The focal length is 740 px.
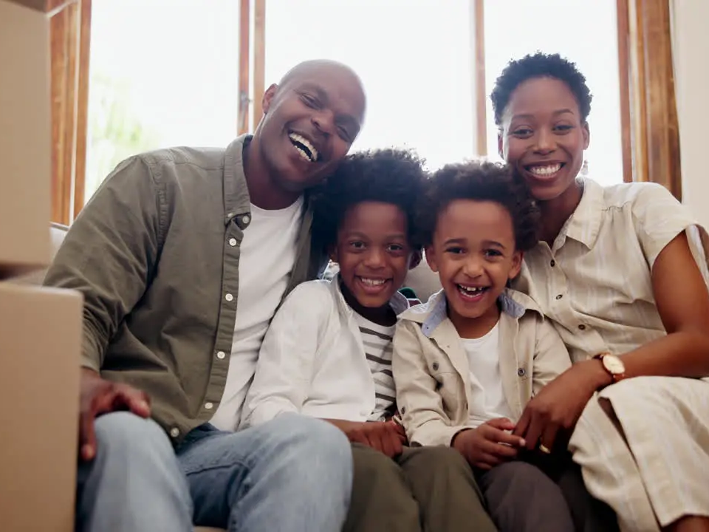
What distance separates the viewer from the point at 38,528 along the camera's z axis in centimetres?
66

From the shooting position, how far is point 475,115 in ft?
10.9

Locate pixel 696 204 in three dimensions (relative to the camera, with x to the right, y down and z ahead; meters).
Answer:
(1.39, -0.25, 3.04)

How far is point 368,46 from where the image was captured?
11.0ft

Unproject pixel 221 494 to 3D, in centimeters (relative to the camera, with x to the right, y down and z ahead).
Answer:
(-18, 30, 98)

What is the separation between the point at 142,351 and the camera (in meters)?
1.16

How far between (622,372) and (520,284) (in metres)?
0.32

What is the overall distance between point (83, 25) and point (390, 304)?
223 centimetres

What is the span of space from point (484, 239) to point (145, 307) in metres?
0.61

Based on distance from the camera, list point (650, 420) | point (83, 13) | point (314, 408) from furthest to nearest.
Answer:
point (83, 13) > point (314, 408) > point (650, 420)

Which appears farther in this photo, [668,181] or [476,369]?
[668,181]

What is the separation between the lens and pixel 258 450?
954 mm

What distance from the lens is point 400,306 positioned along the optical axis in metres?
1.51

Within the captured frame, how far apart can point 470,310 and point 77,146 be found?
2.20 metres

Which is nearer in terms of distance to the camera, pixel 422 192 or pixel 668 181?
pixel 422 192

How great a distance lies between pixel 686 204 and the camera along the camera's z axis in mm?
3003

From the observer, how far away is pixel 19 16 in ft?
2.20

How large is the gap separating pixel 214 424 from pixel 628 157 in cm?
261

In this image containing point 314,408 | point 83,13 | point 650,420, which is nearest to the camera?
point 650,420

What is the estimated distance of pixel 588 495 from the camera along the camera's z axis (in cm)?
104

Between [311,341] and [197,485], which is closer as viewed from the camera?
[197,485]

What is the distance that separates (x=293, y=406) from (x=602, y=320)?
57cm

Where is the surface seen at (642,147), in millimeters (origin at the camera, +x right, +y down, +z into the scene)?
(1219, -503, 3164)
